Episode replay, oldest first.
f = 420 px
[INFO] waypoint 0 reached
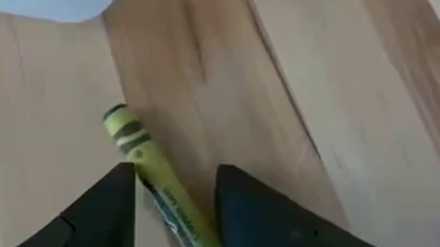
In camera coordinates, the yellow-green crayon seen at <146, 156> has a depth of 10.6 centimetres.
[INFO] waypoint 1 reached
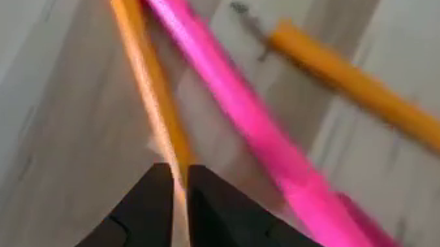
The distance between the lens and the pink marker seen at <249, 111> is 12.0 centimetres.
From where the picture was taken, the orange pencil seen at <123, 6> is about 11.4 centimetres away.
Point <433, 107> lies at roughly 14.4 centimetres from the camera.
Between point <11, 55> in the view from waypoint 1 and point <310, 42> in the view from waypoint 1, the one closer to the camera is point <11, 55> in the view from waypoint 1.
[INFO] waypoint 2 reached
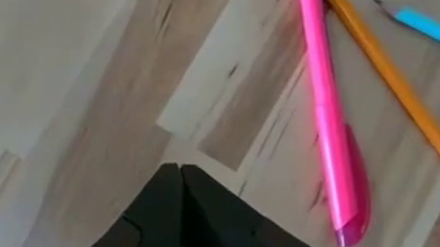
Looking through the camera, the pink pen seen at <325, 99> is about 20.6 centimetres away.
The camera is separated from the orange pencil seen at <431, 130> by 21.2 centimetres.
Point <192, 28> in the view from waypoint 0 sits 12.4 centimetres from the camera.
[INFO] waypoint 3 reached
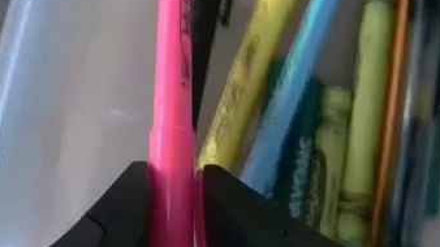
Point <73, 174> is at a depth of 14.7 centimetres.
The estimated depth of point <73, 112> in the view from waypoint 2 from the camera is 19.6 centimetres.
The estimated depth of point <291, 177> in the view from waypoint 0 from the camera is 11.4 centimetres.
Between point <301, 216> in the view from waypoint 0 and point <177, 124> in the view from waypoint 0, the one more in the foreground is point <301, 216> in the view from waypoint 0.
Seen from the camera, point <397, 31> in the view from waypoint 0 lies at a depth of 12.5 centimetres.
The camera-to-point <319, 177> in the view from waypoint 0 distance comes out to 11.4 centimetres.
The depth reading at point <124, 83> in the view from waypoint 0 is 11.9 centimetres.
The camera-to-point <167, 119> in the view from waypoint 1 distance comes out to 11.6 centimetres.
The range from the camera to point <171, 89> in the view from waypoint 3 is 10.3 centimetres.
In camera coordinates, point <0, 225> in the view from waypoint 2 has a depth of 18.6 centimetres.
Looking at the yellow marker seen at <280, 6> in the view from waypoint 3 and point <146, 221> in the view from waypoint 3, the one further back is the yellow marker seen at <280, 6> in the view from waypoint 3.
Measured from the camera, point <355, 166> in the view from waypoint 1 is 13.6 centimetres away.
